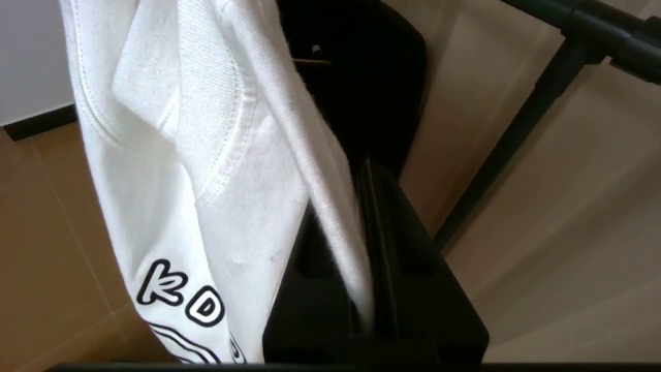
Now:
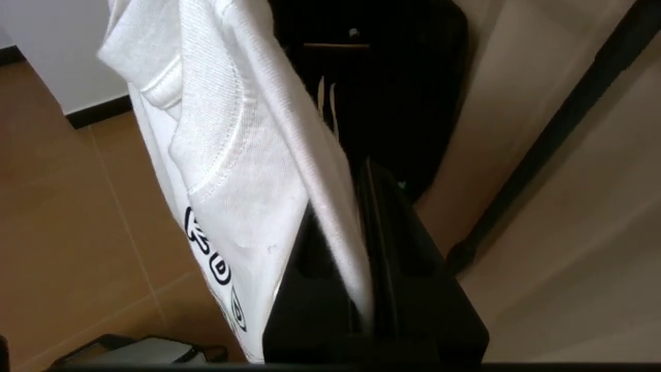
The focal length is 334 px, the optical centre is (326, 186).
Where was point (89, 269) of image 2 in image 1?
[37, 293]
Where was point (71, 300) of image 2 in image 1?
[16, 329]
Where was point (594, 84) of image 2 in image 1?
[537, 107]
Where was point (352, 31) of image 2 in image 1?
[315, 47]
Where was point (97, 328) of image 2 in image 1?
[48, 357]
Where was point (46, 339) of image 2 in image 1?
out of view
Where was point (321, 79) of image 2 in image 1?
hidden
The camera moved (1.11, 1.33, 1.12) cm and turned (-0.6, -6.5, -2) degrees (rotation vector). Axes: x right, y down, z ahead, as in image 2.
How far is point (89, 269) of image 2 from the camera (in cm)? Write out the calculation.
In image 1: (37, 293)
Lens distortion: small
With the camera's turn undone = (37, 293) rotated by (0.6, 6.5, 2) degrees = (95, 272)
Shift in x = 95 − 89 = 6 px, too small to triangulate
Depth by eye ≈ 111.4 cm
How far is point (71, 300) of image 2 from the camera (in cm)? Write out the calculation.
In image 1: (16, 329)
Lens distortion: small
With the camera's turn undone = (16, 329) rotated by (0.6, 6.5, 2) degrees = (77, 303)
Shift in x = 77 − 71 = 6 px, too small to triangulate
Depth by eye ≈ 104.8 cm
